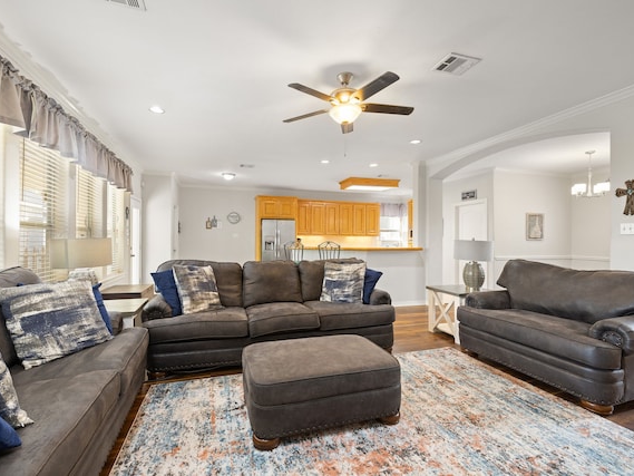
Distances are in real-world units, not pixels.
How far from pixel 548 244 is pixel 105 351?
7316 millimetres

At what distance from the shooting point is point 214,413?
2.09m

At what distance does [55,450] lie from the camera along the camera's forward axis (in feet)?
3.38

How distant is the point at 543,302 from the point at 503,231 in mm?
3351

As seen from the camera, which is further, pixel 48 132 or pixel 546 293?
pixel 546 293

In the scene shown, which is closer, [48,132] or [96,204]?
[48,132]

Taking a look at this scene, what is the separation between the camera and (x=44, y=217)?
277 cm

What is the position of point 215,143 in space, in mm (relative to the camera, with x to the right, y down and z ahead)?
(-1406, -1311, 4409)

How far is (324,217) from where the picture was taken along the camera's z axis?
28.3ft

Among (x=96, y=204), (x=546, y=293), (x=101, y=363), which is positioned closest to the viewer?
(x=101, y=363)

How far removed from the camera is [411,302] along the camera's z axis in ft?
18.1

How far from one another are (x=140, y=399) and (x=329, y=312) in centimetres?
165

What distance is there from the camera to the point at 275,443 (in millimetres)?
1737

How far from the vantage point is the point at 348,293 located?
3387 mm

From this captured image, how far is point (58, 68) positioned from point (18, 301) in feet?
6.13

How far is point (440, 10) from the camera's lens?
1.87m

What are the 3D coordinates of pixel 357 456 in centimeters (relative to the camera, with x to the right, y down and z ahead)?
(21, 114, 168)

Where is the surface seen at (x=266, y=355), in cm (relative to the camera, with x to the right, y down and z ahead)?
(-31, 73, 199)

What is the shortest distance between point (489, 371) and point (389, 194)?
6946 mm

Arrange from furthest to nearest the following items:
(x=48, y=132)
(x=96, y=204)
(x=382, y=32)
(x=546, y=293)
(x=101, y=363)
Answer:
1. (x=96, y=204)
2. (x=546, y=293)
3. (x=48, y=132)
4. (x=382, y=32)
5. (x=101, y=363)

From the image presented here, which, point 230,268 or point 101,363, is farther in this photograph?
point 230,268

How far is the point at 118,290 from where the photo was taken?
357 cm

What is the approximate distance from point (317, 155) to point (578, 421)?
14.0 feet
